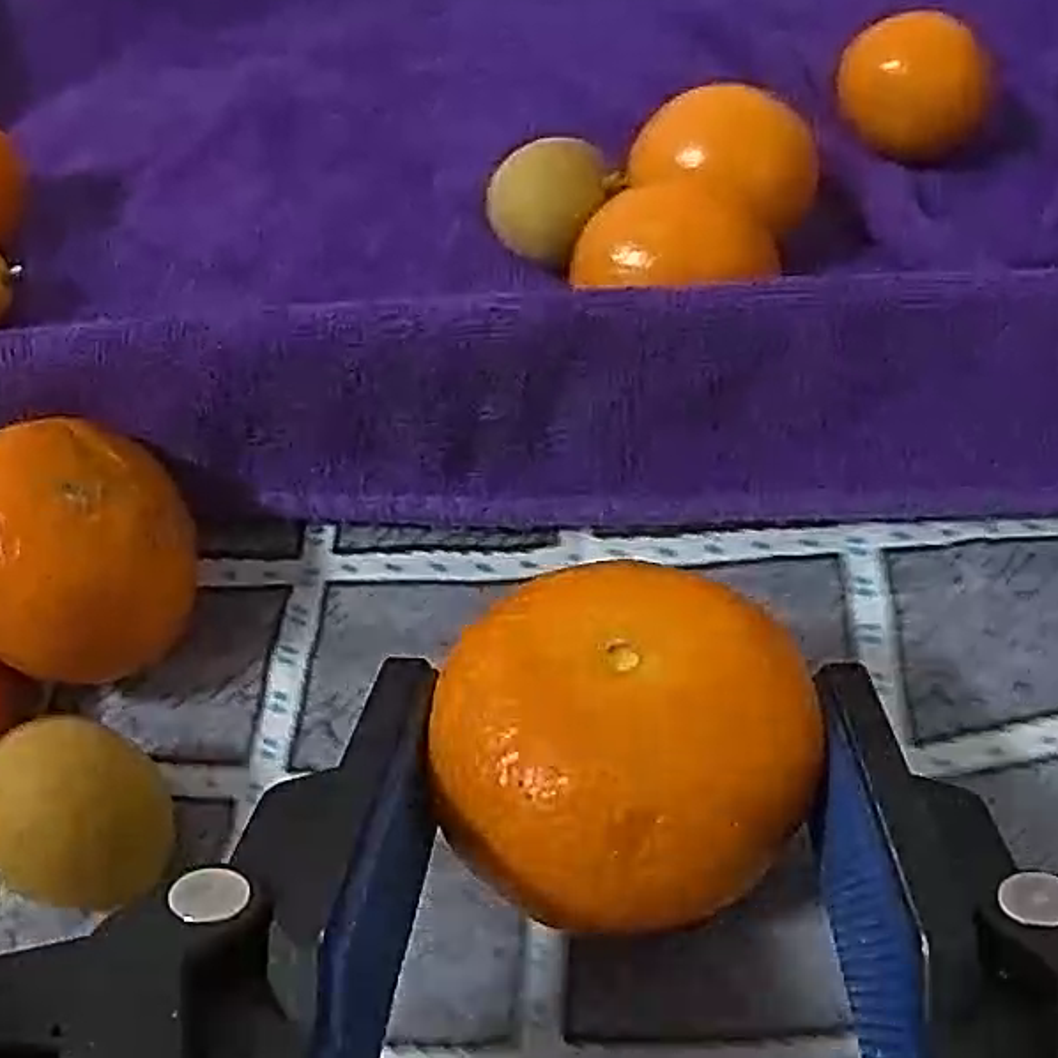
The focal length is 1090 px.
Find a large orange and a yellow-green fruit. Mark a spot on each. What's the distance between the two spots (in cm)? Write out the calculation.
Large orange: pixel (627, 745), depth ≈ 9.6 cm
Yellow-green fruit: pixel (547, 202), depth ≈ 19.1 cm
Difference across the image ≈ 6.9 cm
Depth difference = 19.1 - 9.6 = 9.5 cm
Distance = √(difference across the image² + depth difference²) = √(6.9² + 9.5²) = 11.7 cm
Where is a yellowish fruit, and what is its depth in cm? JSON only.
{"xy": [69, 816], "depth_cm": 11.6}
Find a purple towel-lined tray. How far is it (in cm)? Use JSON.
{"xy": [499, 432], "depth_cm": 15.4}
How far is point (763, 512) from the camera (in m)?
0.159
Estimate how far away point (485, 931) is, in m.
0.121
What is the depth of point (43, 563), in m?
0.133
